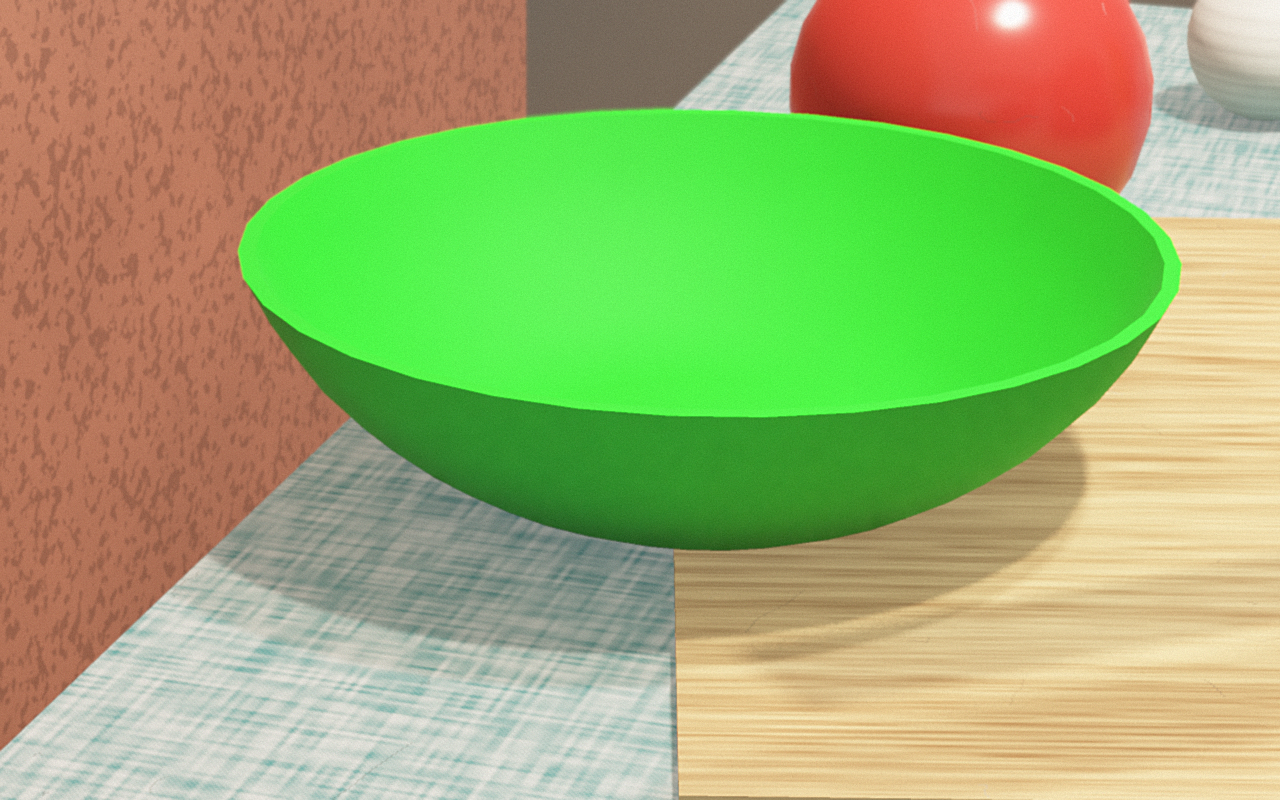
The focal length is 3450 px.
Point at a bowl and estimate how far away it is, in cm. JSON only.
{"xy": [709, 315], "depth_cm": 67.9}
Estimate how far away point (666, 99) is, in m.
2.333
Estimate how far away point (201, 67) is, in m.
0.797
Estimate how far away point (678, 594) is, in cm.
58.0
